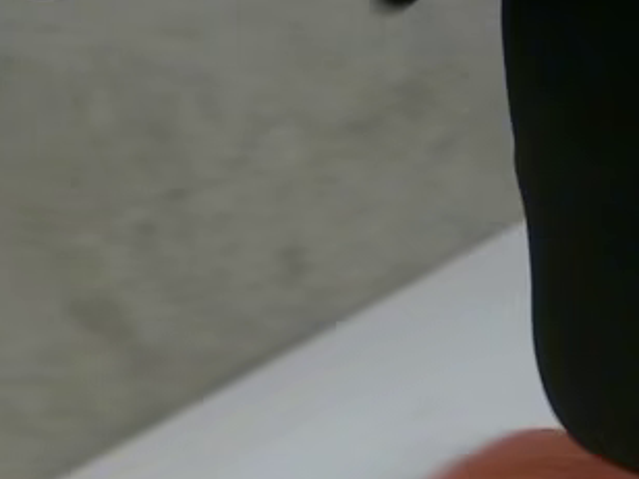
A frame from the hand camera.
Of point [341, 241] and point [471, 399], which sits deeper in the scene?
point [341, 241]

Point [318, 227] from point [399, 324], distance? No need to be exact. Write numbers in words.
one hundred twenty millimetres

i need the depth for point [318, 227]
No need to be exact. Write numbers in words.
seven hundred fifty-three millimetres

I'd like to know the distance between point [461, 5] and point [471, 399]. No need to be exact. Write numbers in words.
four hundred sixty-six millimetres

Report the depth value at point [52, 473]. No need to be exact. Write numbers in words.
six hundred sixteen millimetres

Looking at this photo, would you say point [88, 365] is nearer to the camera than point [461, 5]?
yes

